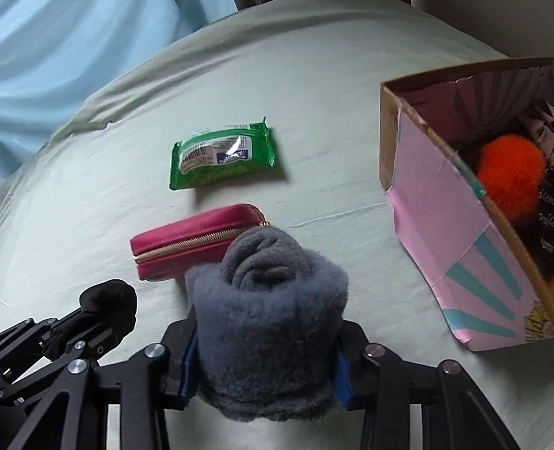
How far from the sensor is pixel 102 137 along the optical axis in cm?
39.3

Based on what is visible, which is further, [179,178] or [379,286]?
[179,178]

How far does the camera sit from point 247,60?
15.12 inches

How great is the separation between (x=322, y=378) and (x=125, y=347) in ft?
0.641

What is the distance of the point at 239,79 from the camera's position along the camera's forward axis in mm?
358

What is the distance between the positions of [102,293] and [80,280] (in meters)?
0.165

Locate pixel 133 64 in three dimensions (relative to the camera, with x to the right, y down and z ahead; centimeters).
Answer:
(-44.9, -51.8, 65.0)

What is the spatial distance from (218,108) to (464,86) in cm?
29.4

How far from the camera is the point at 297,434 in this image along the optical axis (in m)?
0.138

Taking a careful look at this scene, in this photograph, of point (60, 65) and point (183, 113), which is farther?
point (60, 65)

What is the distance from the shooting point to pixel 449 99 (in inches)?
5.91

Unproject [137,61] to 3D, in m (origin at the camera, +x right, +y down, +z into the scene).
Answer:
(-0.436, -0.526, 0.649)

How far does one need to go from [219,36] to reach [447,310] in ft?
1.782

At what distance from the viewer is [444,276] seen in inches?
5.73

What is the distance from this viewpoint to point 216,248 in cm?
16.5

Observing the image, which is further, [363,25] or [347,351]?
[363,25]

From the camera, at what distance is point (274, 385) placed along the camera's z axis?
0.267ft

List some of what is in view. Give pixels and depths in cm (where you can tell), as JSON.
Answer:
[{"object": "light blue curtain", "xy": [65, 43]}, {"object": "scrunchie", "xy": [109, 300], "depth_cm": 13.5}, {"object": "orange pom-pom", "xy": [510, 178]}, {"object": "rolled grey fleece band", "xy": [268, 327]}, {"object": "cardboard box", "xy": [428, 222], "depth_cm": 14.5}]
